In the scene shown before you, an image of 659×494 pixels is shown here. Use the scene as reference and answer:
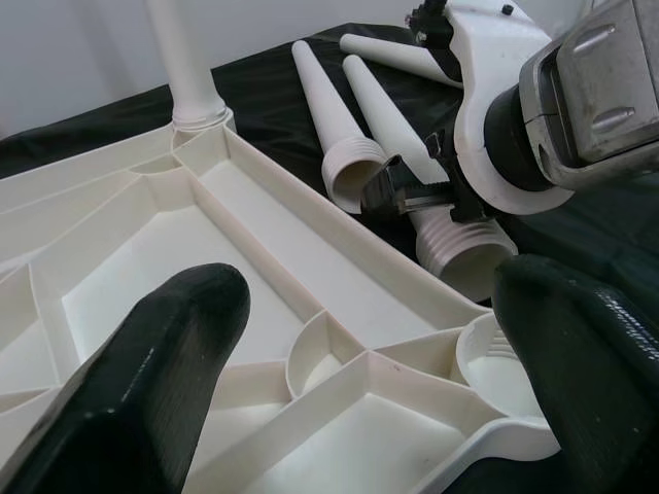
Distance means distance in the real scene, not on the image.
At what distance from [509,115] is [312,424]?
0.142 metres

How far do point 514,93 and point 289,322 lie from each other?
141mm

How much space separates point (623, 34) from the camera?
118mm

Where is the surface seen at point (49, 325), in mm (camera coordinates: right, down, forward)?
(-136, 38, 199)

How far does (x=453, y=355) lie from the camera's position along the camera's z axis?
17.2 centimetres

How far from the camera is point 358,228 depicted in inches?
8.96

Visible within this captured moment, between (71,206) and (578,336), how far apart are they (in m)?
0.292

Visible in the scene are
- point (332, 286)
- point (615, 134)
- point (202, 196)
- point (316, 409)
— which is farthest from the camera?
point (202, 196)

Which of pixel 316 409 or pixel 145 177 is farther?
pixel 145 177

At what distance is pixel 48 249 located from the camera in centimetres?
22.7

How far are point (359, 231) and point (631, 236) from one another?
0.172m

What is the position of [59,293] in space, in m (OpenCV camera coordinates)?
(-0.150, 0.026, 0.227)

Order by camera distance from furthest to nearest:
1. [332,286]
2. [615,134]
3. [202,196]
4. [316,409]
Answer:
[202,196]
[332,286]
[316,409]
[615,134]

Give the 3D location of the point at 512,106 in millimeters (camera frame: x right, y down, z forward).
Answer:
(70, -55, 163)

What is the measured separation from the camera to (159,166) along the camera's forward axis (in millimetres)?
314

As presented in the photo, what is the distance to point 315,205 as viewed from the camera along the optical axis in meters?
0.253

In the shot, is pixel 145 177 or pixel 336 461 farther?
pixel 145 177

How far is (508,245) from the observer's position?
213 mm

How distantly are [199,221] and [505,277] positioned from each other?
0.230 metres

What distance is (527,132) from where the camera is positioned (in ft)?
0.501

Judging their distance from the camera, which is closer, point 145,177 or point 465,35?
point 465,35

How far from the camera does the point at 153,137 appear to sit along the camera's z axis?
314 millimetres

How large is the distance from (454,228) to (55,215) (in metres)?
0.244
